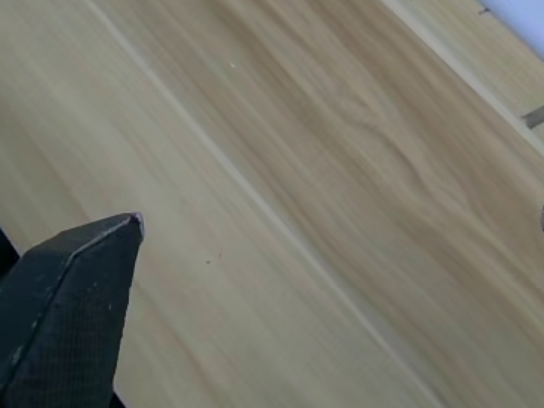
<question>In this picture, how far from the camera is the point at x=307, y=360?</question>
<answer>about 25.4 cm</answer>
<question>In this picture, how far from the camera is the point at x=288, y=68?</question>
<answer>about 30.8 cm</answer>
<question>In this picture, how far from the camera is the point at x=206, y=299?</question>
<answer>about 25.9 cm</answer>
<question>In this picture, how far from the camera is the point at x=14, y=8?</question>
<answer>about 30.6 cm</answer>
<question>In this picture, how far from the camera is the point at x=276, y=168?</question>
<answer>about 28.5 cm</answer>
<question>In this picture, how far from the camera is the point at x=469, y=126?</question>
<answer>about 30.2 cm</answer>
